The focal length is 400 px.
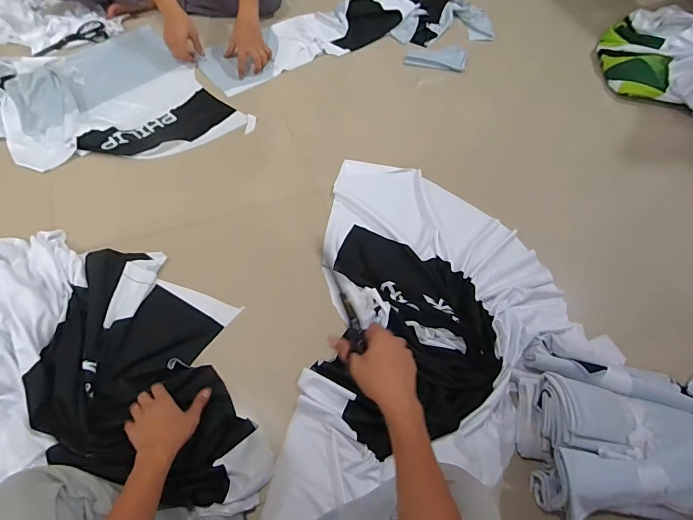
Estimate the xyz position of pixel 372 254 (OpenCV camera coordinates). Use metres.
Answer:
(0.056, -0.010, 0.886)

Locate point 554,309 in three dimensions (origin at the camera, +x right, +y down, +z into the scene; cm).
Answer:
(42.7, 10.3, 84.1)

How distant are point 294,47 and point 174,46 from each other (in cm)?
35.1

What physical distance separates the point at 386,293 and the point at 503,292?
0.246 metres

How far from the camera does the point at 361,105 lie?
47.12 inches

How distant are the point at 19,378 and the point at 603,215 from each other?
1561 millimetres

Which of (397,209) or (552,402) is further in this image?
(397,209)

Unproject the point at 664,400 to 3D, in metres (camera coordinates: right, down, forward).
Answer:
(0.580, 0.258, 0.747)

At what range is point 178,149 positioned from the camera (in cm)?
102.2

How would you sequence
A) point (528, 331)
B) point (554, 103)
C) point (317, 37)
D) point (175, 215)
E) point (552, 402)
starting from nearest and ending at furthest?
1. point (552, 402)
2. point (528, 331)
3. point (175, 215)
4. point (317, 37)
5. point (554, 103)

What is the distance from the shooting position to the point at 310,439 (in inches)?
27.06

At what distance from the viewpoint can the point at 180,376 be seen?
72.9 centimetres

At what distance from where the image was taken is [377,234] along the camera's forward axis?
927 mm

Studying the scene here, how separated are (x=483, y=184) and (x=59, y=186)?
5.052 feet

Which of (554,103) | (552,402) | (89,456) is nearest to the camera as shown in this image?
(89,456)

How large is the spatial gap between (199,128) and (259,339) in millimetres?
613

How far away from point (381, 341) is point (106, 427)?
0.498 meters

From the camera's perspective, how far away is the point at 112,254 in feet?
2.700

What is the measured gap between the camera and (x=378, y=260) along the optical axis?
879mm

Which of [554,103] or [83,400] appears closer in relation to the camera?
[83,400]

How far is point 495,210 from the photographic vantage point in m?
1.726

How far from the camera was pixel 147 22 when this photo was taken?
4.161 feet

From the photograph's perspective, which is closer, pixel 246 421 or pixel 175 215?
pixel 246 421
